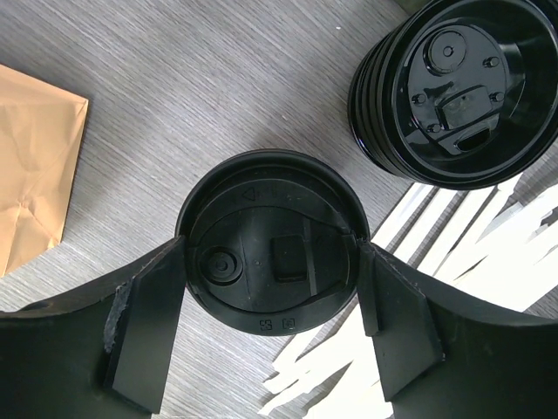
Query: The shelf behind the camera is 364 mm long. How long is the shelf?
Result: 364 mm
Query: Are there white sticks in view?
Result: Yes, several.
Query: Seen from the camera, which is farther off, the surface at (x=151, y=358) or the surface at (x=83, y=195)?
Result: the surface at (x=83, y=195)
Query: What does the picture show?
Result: A gripper holds a round black plastic lid above a grey wood-grain surface, with a stack of similar lids, white sticks and a brown paper item around it.
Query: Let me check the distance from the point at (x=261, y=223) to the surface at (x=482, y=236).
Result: 18 centimetres
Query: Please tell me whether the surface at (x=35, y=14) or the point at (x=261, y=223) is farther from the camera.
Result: the surface at (x=35, y=14)
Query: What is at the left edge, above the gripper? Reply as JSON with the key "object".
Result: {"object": "brown paper item"}
